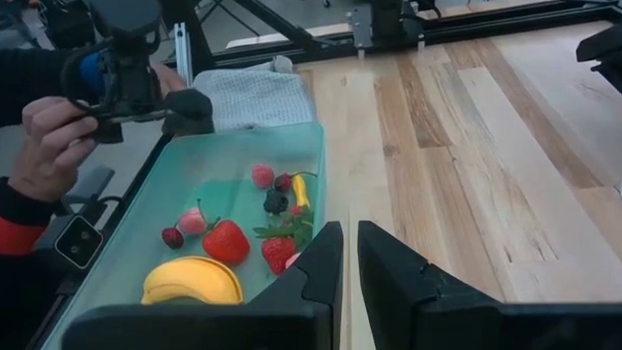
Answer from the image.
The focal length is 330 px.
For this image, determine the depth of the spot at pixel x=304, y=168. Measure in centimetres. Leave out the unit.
40.9
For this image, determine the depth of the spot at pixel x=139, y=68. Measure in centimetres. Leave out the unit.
33.1
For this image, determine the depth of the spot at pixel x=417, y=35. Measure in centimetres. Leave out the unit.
58.9
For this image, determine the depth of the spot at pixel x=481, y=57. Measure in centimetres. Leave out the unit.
54.6
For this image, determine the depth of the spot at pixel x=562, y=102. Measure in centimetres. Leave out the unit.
42.3
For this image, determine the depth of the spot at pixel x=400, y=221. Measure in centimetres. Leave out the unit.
33.4
